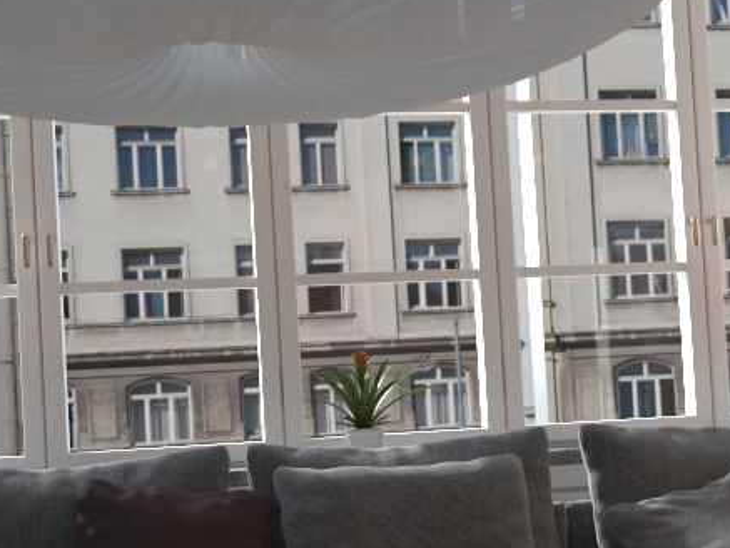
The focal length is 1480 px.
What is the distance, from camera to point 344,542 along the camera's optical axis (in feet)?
12.0

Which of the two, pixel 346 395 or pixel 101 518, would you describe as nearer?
pixel 101 518

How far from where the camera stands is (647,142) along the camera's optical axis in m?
54.5

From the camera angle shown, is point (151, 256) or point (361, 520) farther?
point (151, 256)

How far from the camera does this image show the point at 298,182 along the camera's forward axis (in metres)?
60.0

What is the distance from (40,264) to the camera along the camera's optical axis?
14.7 feet

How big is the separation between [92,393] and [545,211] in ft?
64.3

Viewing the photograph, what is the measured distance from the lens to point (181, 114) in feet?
8.14

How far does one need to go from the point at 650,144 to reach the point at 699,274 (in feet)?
167

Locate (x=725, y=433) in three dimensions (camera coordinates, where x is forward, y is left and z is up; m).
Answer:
(4.08, -1.02, -0.45)

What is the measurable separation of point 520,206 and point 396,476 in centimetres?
5456

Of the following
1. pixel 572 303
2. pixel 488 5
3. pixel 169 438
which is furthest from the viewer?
pixel 169 438

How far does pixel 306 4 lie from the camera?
1.89 m

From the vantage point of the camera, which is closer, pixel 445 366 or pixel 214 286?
pixel 214 286

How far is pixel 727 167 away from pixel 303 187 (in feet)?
55.7

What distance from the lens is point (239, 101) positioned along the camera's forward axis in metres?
2.42

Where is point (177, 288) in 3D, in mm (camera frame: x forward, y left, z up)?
(4536, 556, -46)

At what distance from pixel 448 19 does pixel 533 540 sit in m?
2.16

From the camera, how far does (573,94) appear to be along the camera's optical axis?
182 feet

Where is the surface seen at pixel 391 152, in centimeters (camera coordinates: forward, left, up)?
(5933, -110, 479)

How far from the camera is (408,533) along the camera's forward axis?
12.1 feet

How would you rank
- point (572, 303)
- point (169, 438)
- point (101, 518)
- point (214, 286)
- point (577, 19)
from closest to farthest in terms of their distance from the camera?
1. point (577, 19)
2. point (101, 518)
3. point (214, 286)
4. point (572, 303)
5. point (169, 438)

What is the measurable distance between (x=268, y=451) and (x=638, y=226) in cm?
5151
